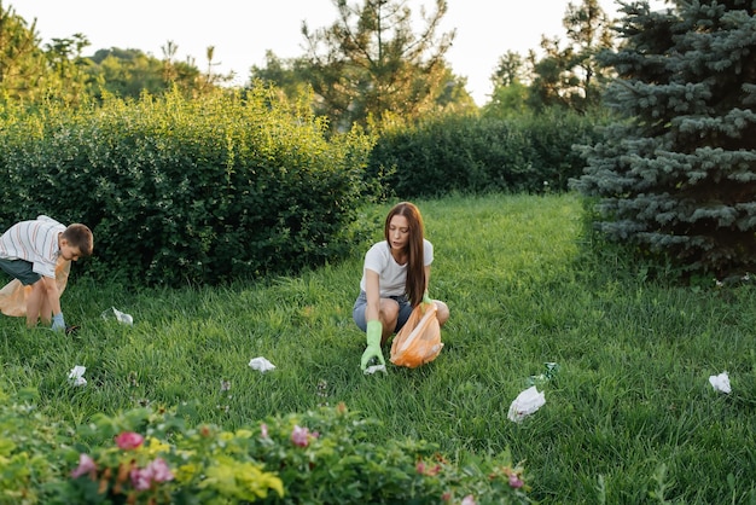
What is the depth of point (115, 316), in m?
5.242
